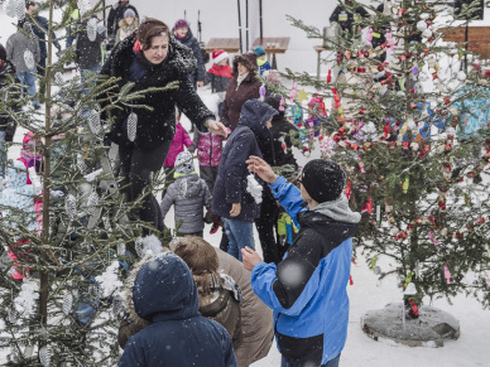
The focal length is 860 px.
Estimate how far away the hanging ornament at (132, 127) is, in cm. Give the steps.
Edge pixels: (132, 112), (130, 142)
Real size ≈ 17.6 cm
Apparent size = sqrt((132 - 130)^2 + (142 - 112)^2) = 30 px
Distance = focal length * real size / apparent size = 860 * 17.6 / 30 = 504.5 cm
